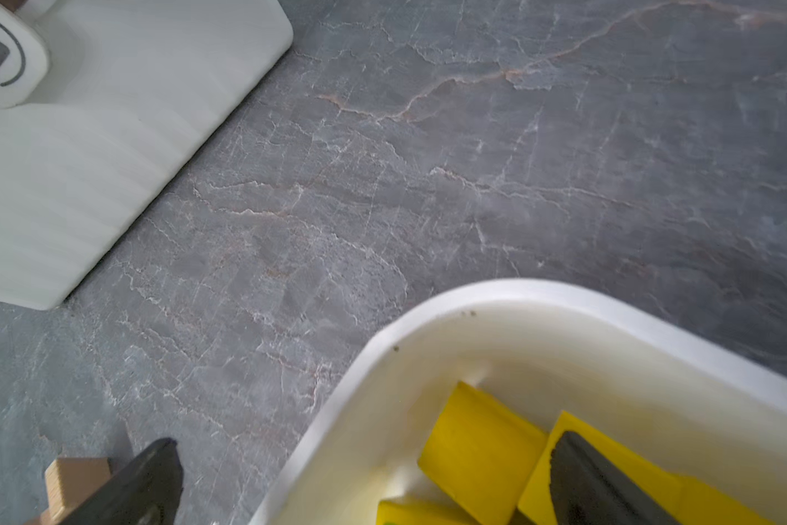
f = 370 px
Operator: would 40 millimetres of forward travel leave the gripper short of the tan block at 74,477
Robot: Yes.
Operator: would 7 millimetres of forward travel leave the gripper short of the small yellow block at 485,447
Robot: Yes.
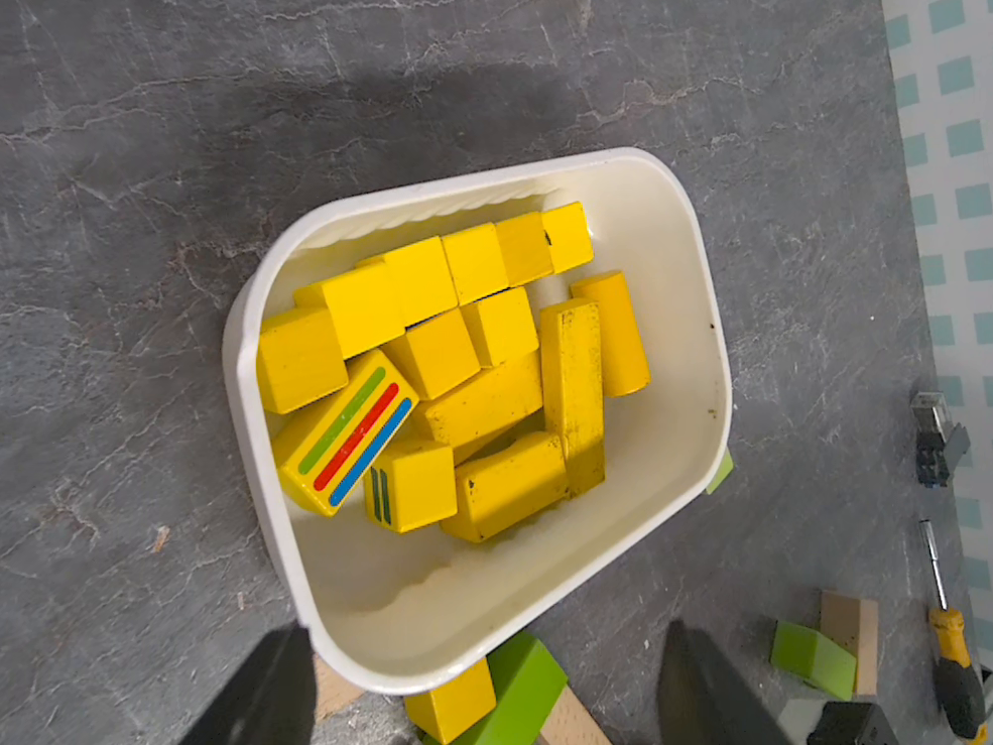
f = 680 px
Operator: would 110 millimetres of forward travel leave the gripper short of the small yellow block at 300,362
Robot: Yes.
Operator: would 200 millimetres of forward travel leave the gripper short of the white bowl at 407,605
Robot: No.
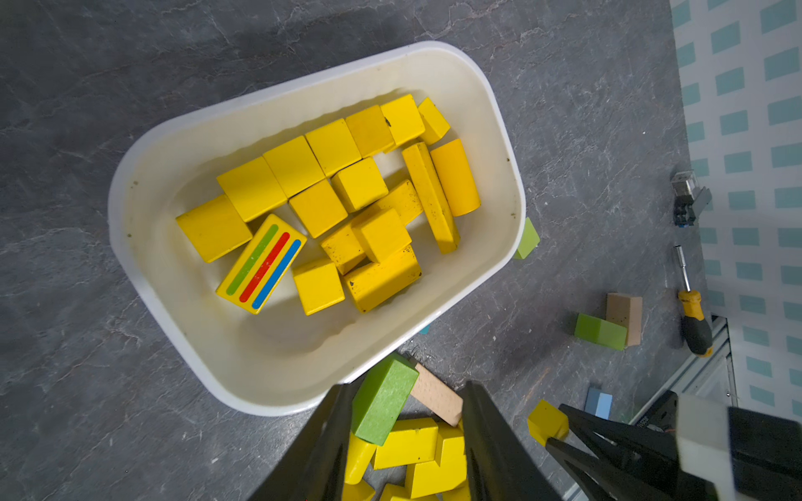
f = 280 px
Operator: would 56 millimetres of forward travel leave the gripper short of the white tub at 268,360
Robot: Yes.
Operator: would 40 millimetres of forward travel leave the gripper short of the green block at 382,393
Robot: Yes.
